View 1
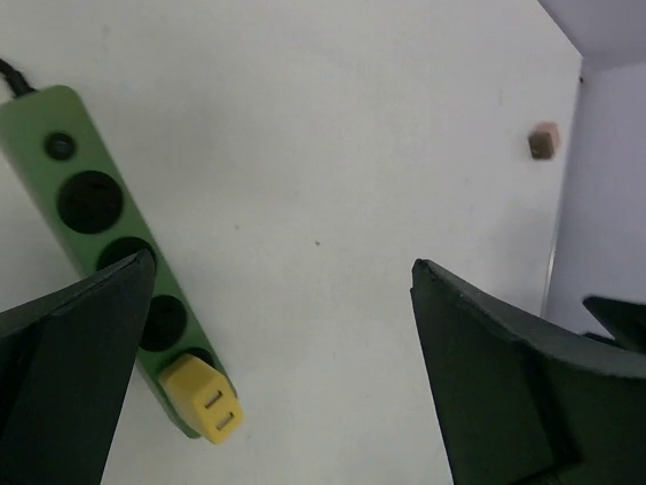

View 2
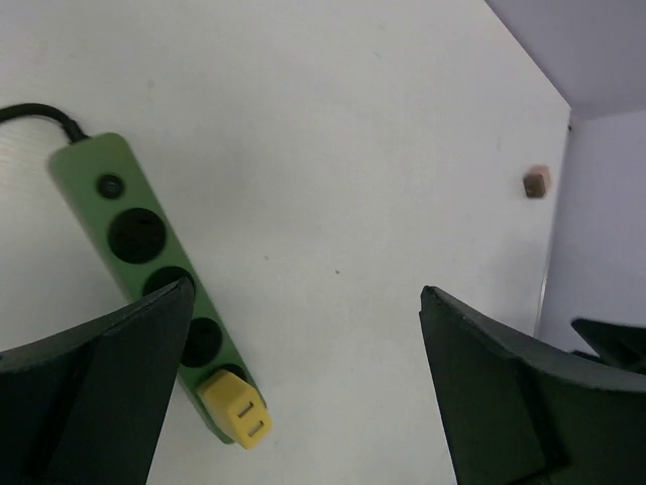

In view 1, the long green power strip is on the left.
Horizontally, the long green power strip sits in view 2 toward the left.
